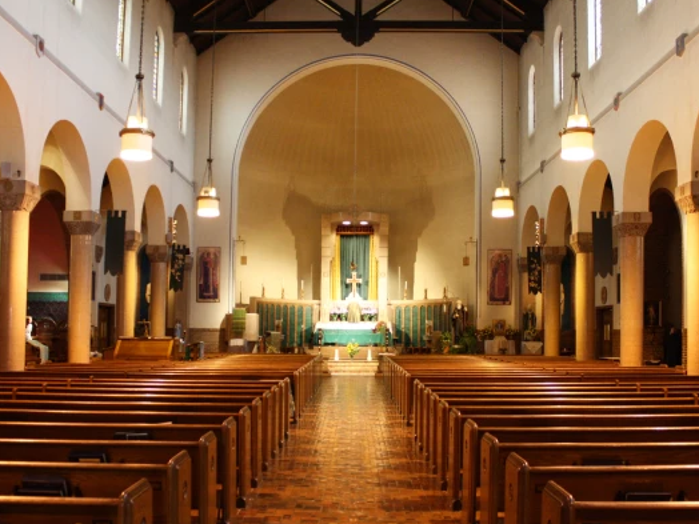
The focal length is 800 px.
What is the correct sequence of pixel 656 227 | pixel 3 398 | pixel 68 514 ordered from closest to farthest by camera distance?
pixel 68 514
pixel 3 398
pixel 656 227

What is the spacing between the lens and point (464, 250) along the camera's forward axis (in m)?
26.7

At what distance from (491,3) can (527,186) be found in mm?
5361

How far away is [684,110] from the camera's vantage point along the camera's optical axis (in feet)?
40.7

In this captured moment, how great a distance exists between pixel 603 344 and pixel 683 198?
38.2ft

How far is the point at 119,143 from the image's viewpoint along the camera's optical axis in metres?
17.4

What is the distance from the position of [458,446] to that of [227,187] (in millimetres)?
19465

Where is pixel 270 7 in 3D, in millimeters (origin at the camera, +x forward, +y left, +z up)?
(24854, 2460, 7899)

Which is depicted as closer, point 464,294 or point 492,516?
point 492,516

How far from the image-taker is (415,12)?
81.4 feet

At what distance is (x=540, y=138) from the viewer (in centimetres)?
2195

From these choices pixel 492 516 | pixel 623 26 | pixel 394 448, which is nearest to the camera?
pixel 492 516

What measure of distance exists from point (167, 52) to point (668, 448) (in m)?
19.5

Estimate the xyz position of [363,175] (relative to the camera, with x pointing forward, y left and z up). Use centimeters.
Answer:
(2899, -51, 314)

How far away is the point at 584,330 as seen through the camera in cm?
1857

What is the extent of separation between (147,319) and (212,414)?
22.4m

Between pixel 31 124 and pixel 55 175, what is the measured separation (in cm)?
855

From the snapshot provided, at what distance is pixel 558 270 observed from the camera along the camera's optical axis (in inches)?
856

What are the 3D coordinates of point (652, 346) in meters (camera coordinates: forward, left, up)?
(21.19, -8.07, -2.23)

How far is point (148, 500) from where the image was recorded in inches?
124

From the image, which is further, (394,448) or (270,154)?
(270,154)

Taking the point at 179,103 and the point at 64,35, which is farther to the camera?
the point at 179,103

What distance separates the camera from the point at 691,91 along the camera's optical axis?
12096 millimetres
